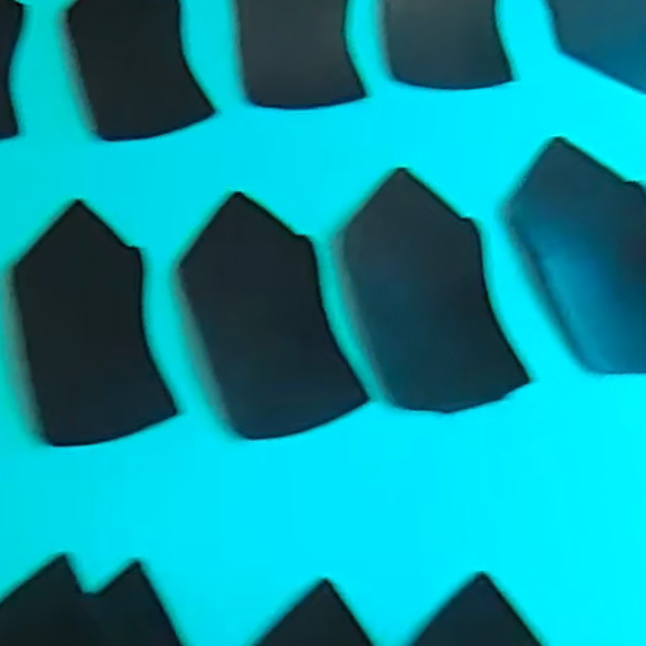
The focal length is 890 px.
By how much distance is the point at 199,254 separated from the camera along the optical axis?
0.459m

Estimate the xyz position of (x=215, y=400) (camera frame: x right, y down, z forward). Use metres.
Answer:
(-0.053, 0.038, 0.433)

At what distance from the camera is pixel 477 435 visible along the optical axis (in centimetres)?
43.5

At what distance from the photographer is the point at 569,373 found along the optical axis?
45.1 centimetres

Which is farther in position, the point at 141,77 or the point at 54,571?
the point at 141,77

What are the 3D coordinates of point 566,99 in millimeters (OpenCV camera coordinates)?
(139, -128, 520)

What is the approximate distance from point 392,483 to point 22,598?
0.177m

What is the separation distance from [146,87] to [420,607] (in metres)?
0.322

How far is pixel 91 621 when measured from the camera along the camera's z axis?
1.272 feet

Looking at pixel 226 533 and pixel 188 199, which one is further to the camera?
pixel 188 199

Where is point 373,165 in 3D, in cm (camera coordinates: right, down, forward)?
(2.8, -8.7, 49.1)

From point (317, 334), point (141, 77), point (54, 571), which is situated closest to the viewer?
point (54, 571)

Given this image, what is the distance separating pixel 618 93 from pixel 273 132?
20.2 cm

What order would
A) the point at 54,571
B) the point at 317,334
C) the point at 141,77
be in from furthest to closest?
the point at 141,77 > the point at 317,334 > the point at 54,571

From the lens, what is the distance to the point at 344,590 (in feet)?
1.324

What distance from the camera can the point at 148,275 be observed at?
0.449 metres

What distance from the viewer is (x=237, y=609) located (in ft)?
1.290

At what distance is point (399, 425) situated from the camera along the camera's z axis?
0.435 m

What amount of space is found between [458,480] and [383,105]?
216 mm

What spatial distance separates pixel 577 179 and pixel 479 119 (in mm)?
64

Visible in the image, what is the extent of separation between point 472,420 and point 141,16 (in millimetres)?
309

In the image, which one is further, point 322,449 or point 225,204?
point 225,204

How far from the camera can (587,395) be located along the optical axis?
446mm
